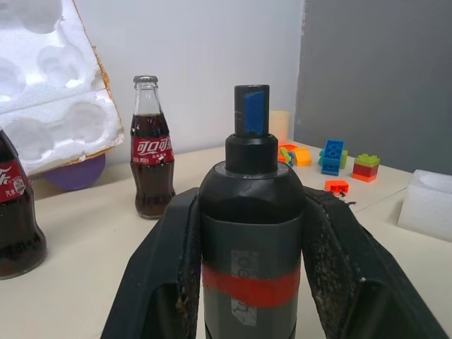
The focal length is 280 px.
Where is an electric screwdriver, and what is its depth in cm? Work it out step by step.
Position in the image: (251, 233)
Edges: (200, 212), (303, 212)
Size in pixels = 303 − 200 = 103 px
Real size ≈ 3.1 cm
Distance = focal length × real size ÷ size in pixels = 280 × 3.1 ÷ 103 = 8.4 cm
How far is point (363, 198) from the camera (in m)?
0.430
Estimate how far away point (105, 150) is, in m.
0.443
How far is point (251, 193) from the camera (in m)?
0.077
